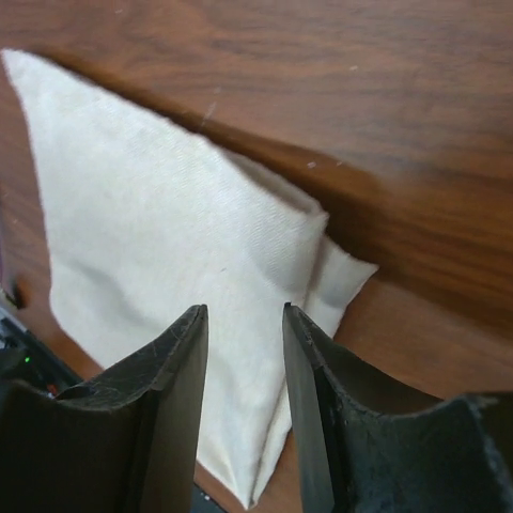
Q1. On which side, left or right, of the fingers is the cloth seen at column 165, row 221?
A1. I'm going with left.

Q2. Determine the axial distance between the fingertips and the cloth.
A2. Around 8.6 cm to go.

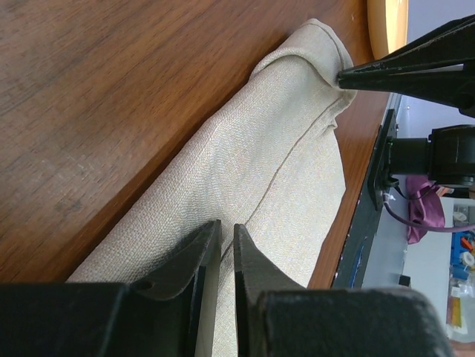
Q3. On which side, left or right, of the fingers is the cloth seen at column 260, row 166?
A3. I'm going with right.

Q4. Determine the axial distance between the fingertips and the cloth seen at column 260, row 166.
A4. Around 4.1 cm to go.

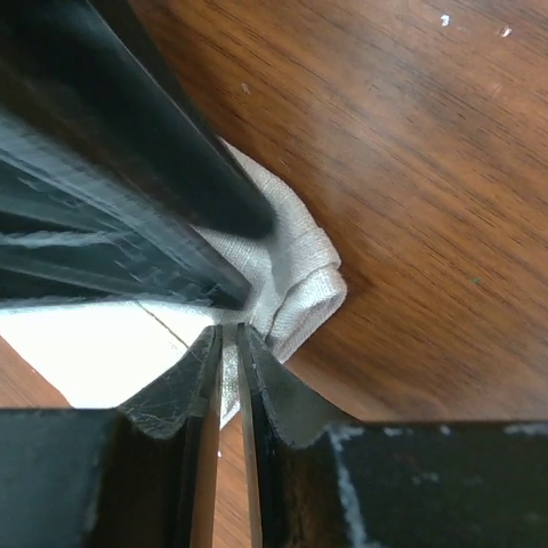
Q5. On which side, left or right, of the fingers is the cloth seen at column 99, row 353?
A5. I'm going with left.

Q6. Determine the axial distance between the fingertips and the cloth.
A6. Around 2.1 cm to go.

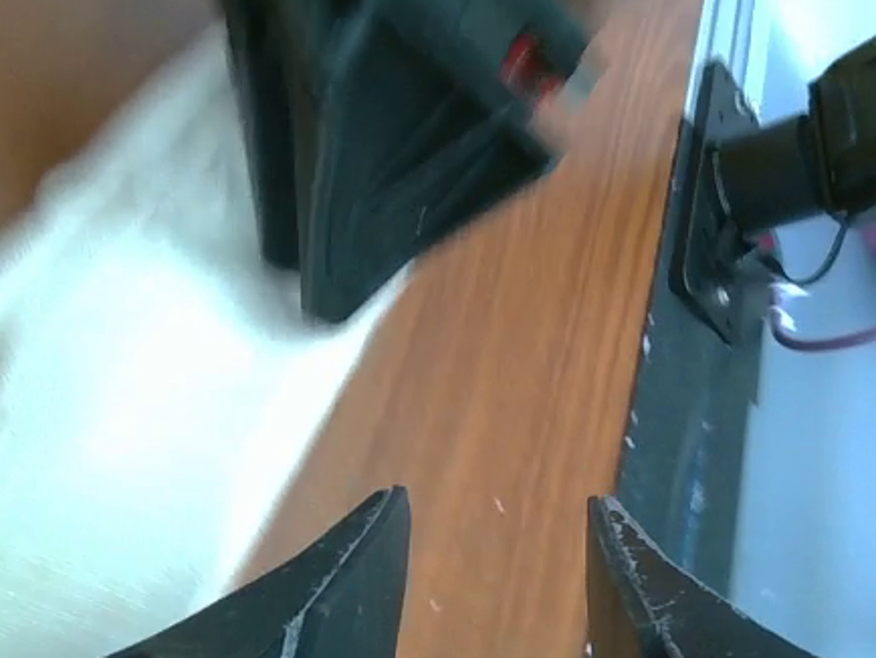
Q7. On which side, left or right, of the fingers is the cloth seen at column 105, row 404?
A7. I'm going with left.

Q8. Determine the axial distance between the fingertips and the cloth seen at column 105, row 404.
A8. Around 3.9 cm to go.

